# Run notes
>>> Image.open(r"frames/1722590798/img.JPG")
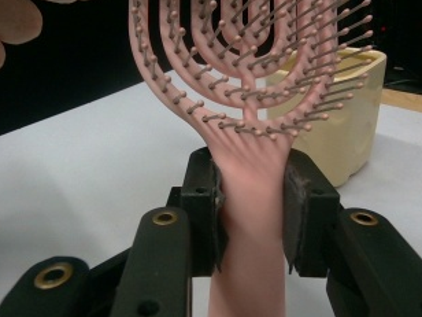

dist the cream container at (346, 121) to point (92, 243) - 23.8 cm
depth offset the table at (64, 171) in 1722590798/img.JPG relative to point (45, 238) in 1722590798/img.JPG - 9.5 cm
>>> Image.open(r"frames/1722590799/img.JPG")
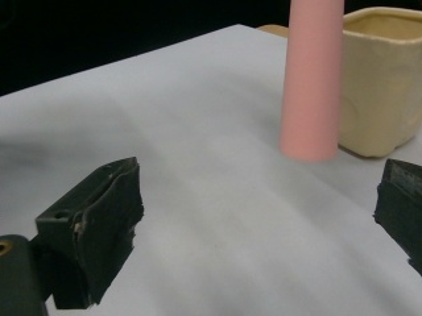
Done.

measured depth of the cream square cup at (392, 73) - 19.9 cm
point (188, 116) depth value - 35.9 cm
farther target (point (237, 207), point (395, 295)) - Point (237, 207)
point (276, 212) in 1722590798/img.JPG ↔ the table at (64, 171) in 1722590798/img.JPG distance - 35.2 cm
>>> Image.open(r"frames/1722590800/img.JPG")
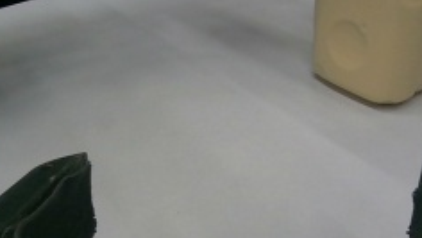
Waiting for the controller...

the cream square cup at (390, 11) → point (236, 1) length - 25.9 cm
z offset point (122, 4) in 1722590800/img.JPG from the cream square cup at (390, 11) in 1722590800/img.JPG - 26.2 cm
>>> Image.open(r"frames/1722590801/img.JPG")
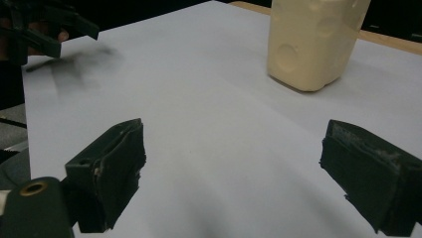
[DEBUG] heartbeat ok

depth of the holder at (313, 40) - 22.2 cm
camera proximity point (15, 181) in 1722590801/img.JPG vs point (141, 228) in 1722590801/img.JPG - Point (141, 228) in 1722590801/img.JPG
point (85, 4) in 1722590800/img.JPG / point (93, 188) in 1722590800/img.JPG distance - 33.9 cm
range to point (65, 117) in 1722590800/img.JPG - 30.7 cm
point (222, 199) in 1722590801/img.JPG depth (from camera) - 17.6 cm
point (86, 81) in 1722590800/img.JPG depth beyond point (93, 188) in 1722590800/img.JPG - 11.0 cm
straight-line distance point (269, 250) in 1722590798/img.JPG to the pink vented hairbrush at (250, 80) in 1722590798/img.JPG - 4.9 cm
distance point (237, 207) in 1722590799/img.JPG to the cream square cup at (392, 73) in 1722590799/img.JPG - 15.4 cm
